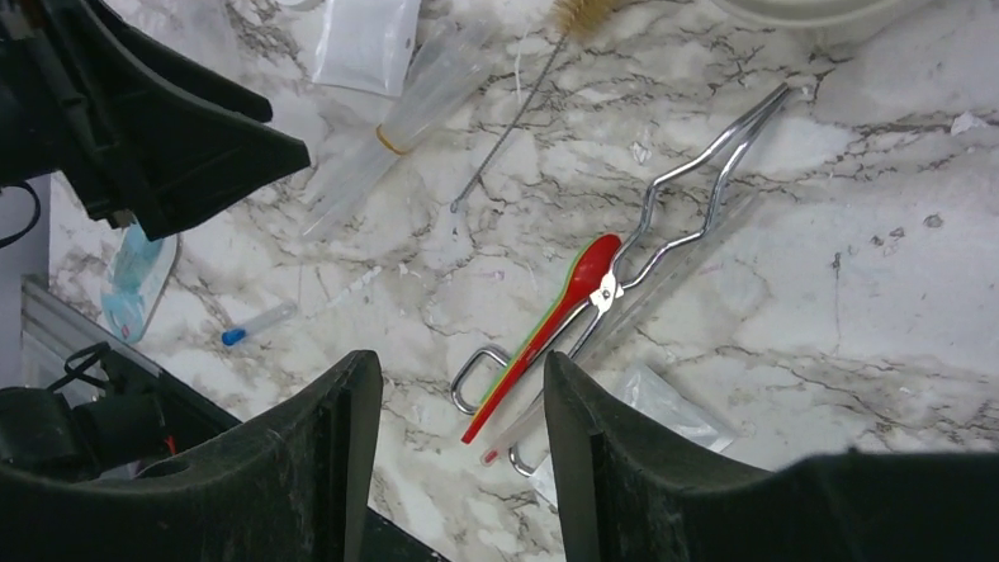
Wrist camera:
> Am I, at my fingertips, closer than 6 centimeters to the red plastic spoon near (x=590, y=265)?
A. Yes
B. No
B.
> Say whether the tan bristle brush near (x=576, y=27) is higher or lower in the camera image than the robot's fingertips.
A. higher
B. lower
A.
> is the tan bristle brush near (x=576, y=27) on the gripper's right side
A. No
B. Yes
B.
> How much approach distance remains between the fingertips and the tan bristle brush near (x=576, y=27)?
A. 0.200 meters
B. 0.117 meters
A.
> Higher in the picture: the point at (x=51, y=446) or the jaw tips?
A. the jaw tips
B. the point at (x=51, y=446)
A.
